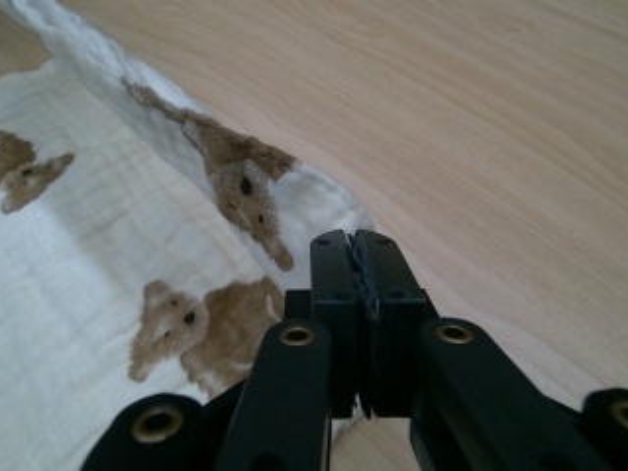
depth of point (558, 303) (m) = 0.170
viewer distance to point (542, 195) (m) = 0.199
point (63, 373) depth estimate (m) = 0.160
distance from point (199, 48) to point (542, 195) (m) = 0.219
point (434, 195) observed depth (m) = 0.201
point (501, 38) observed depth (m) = 0.265
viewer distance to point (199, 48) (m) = 0.271
